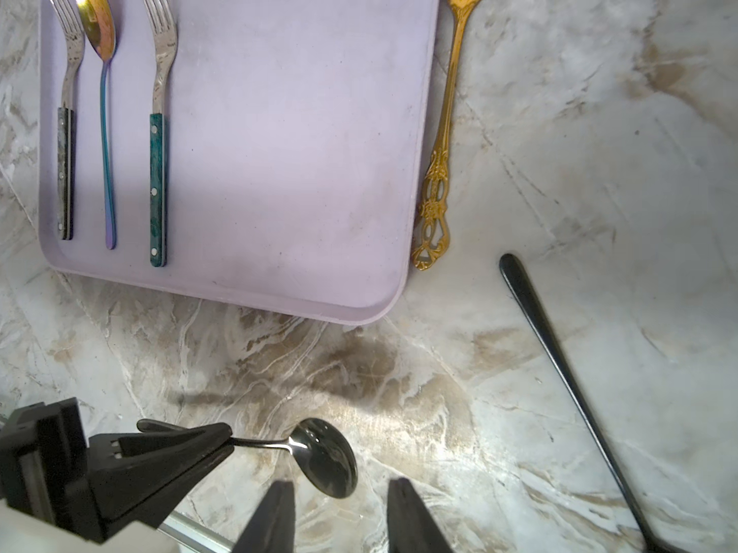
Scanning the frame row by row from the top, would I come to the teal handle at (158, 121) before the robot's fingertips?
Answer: Yes.
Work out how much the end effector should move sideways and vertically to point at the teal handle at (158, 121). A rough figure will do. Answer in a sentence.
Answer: To center the teal handle at (158, 121) on the tool axis, the gripper moves 15 centimetres left and 9 centimetres up.
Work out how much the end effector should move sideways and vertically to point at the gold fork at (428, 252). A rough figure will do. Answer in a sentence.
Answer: To center the gold fork at (428, 252) on the tool axis, the gripper moves 5 centimetres right and 2 centimetres up.
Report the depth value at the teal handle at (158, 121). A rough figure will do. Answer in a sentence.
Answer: The teal handle at (158, 121) lies at roughly 27 centimetres from the camera.
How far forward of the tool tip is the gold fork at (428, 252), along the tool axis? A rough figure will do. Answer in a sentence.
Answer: The gripper's remaining advance to be level with the gold fork at (428, 252) is 13 centimetres.
